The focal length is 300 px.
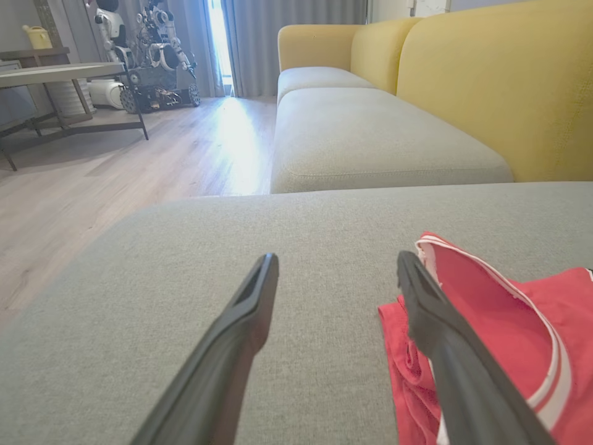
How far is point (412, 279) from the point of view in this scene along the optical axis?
0.283ft

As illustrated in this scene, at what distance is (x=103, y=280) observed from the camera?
333mm

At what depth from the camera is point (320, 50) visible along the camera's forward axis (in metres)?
2.60

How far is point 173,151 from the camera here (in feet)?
6.31

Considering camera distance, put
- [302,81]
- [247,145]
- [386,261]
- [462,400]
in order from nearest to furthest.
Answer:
[462,400] → [386,261] → [302,81] → [247,145]

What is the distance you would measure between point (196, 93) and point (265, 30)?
101.3cm

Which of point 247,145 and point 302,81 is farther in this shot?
point 247,145

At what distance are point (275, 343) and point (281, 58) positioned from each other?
2920 mm

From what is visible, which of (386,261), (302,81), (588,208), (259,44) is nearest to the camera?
(386,261)

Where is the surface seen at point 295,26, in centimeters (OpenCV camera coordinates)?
(-0.4, -166.6, 263.1)

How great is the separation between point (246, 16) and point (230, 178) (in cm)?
258.4

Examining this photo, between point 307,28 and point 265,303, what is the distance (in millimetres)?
2997

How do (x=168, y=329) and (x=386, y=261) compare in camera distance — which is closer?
(x=168, y=329)

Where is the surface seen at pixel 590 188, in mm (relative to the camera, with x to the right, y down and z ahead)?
(477, -58, 428)

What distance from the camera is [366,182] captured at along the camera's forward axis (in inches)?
24.91

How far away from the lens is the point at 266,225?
385mm

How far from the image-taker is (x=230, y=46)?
338.4 cm

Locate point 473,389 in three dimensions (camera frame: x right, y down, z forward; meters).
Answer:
(0.035, 0.034, 0.055)

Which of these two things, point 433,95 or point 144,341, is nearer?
point 144,341

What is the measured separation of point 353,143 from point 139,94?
9.475 ft

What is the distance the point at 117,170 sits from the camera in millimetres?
1686

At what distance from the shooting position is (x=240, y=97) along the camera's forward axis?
3572 mm

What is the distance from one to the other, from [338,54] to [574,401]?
9.473ft
